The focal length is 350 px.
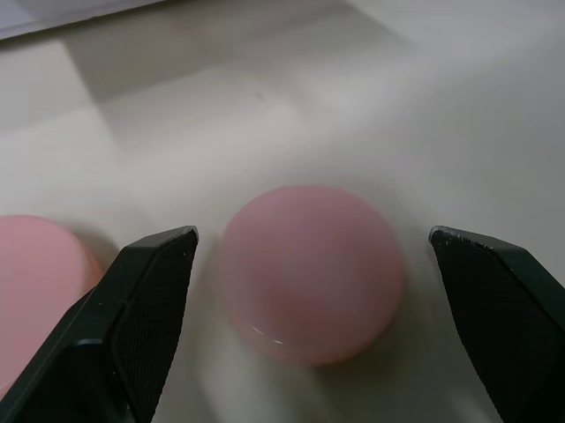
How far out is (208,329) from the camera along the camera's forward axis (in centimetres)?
9.1

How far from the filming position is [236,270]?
9.4 cm

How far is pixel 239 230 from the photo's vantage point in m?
0.101

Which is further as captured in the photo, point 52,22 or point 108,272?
point 52,22

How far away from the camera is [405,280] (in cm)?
9.9

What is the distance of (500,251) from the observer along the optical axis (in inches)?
2.83

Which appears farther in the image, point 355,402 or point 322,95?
point 322,95

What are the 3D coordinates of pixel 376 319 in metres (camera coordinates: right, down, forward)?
(0.024, 0.028, 0.087)

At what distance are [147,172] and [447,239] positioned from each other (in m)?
0.106

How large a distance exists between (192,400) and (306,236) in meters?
0.050

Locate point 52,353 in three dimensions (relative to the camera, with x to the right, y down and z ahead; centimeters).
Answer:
(-3.7, 2.3, 5.5)

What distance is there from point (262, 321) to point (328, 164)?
7.0 cm

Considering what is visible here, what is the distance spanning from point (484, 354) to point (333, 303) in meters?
0.034

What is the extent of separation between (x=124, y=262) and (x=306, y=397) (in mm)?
53

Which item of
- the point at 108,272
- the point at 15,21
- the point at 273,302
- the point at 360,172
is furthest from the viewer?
the point at 15,21

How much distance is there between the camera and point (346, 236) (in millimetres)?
98

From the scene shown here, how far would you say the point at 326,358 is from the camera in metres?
0.085

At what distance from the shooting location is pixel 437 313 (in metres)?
0.092

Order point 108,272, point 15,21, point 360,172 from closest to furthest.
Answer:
point 108,272 → point 360,172 → point 15,21

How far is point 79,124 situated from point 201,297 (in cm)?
10.6

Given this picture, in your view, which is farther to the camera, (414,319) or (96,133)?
(96,133)

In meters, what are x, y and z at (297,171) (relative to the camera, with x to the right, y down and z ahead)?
(0.006, -0.015, 0.133)

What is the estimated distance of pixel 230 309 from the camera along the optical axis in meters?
0.093
